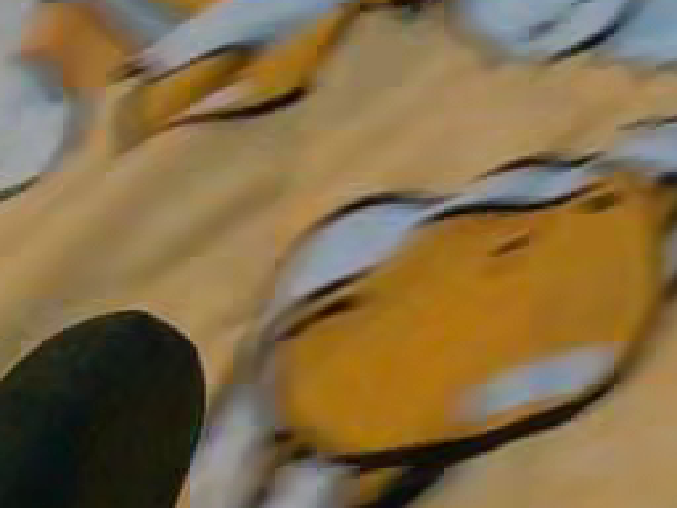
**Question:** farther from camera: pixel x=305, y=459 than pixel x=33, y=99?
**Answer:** No

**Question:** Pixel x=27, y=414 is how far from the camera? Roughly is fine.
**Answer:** Approx. 0.08 m

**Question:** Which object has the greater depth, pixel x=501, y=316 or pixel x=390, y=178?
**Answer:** Pixel x=390, y=178

